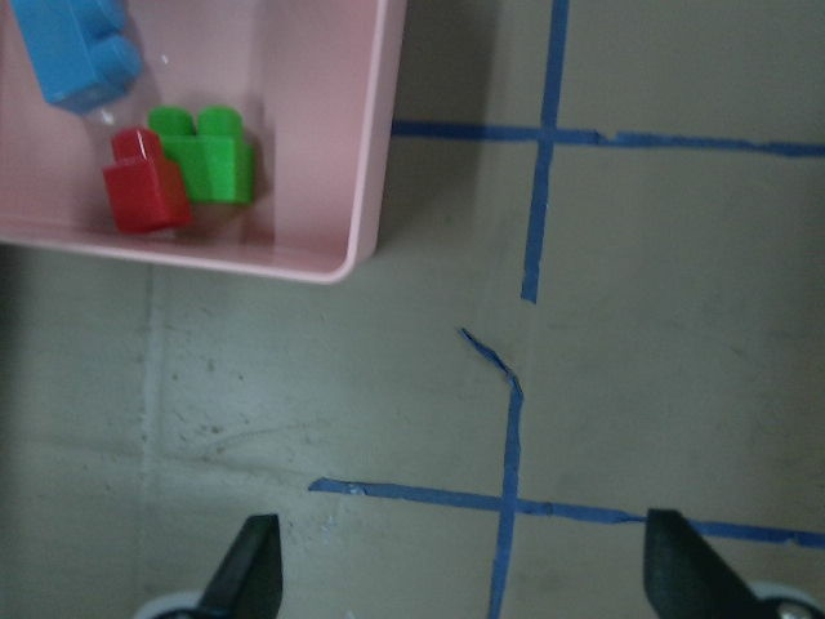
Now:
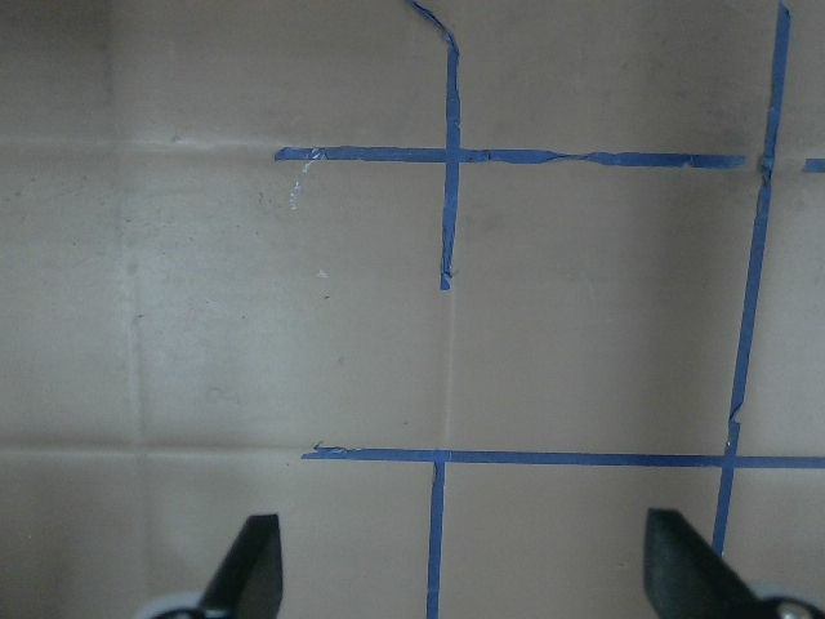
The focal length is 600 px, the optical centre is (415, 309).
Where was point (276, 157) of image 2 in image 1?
[310, 488]
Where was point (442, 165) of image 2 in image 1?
[495, 514]
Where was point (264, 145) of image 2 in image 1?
[299, 474]
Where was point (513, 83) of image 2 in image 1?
[584, 434]
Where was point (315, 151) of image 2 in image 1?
[353, 485]
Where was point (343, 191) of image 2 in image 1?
[381, 530]
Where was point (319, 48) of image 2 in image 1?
[366, 379]
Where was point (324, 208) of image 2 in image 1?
[358, 546]
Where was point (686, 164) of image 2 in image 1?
[789, 541]
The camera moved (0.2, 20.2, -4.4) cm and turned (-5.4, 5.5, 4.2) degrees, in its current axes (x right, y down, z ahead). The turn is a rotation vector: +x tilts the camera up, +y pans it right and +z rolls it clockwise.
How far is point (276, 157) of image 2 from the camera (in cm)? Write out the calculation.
Match in image 1: (310, 488)
Lens distortion: small
Without the rotation = (310, 488) rotated by (5.4, -5.5, -4.2) degrees = (264, 440)
Shift in y = 440 − 157 = 283 px
Pixels from centre = 440 − 309 = 131 px
Depth = (focal length × move down − pixels from centre × move ahead) ÷ shift = (600 × 20.2 − 131 × (-4.4)) ÷ 283 = (12120 − (-576.4)) ÷ 283 = 12696.4 ÷ 283 = 44.9 cm
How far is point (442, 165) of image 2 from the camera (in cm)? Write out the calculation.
Match in image 1: (495, 514)
Lens distortion: small
Without the rotation = (495, 514) rotated by (5.4, -5.5, -4.2) degrees = (448, 447)
Shift in y = 447 − 165 = 282 px
Pixels from centre = 447 − 309 = 138 px
Depth = (focal length × move down − pixels from centre × move ahead) ÷ shift = (600 × 20.2 − 138 × (-4.4)) ÷ 282 = (12120 − (-607.2)) ÷ 282 = 12727.2 ÷ 282 = 45.1 cm
